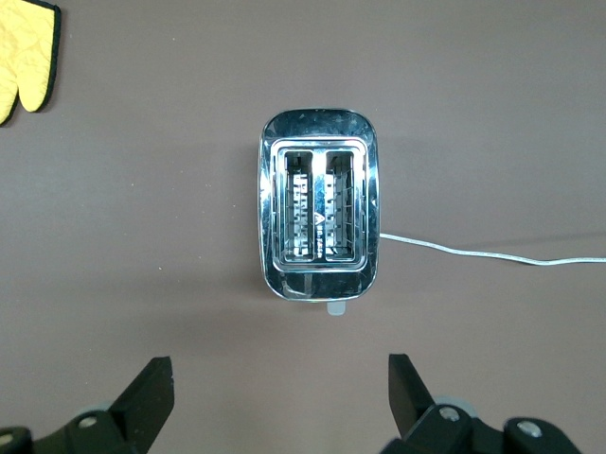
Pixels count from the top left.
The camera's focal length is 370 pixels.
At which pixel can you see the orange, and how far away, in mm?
Orange not found.
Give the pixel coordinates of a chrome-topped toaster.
x=319, y=218
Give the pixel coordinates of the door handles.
Not in view.
